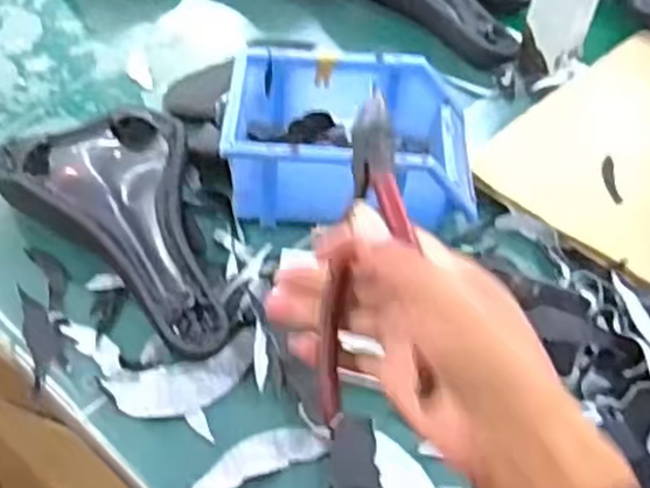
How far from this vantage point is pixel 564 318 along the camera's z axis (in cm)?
53.9

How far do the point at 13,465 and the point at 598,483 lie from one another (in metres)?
0.723

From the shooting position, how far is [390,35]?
0.779 metres

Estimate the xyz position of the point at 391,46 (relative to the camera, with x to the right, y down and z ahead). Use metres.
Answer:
(0.061, -0.185, 0.772)

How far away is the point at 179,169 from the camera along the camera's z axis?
1.859 feet

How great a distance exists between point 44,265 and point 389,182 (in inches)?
11.38

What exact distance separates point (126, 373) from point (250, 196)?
0.155 meters

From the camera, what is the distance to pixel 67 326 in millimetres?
521

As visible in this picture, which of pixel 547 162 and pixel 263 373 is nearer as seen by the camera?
pixel 263 373

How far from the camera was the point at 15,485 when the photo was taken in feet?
2.860

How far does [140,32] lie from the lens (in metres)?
0.765

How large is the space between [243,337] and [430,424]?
0.213 meters

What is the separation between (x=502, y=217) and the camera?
2.019 feet

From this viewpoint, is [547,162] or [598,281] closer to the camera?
[598,281]

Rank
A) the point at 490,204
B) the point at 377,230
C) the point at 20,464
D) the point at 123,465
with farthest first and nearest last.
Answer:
the point at 20,464 → the point at 490,204 → the point at 123,465 → the point at 377,230

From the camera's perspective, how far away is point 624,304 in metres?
0.551

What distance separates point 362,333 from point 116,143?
0.296 meters

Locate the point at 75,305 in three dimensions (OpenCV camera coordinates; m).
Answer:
(-0.170, 0.042, 0.536)

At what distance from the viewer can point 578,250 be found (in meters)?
0.596

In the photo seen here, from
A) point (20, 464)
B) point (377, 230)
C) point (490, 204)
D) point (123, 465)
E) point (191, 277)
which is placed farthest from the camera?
point (20, 464)

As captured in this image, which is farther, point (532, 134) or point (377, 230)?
point (532, 134)

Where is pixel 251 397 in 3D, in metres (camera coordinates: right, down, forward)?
(-0.046, 0.096, 0.500)

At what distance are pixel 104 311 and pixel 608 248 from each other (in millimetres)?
354
